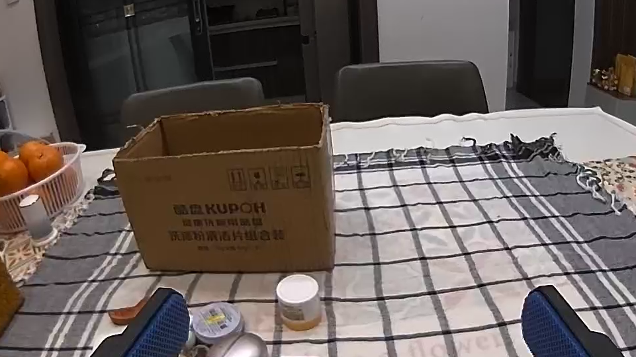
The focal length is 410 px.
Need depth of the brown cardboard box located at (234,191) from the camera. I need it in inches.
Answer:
It's about 15.3 inches away.
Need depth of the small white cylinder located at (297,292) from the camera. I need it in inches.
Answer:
It's about 14.2 inches away.
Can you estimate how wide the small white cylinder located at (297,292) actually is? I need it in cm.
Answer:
Probably around 3.9 centimetres.
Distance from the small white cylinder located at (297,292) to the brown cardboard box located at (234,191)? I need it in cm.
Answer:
Estimated: 11.6 centimetres.
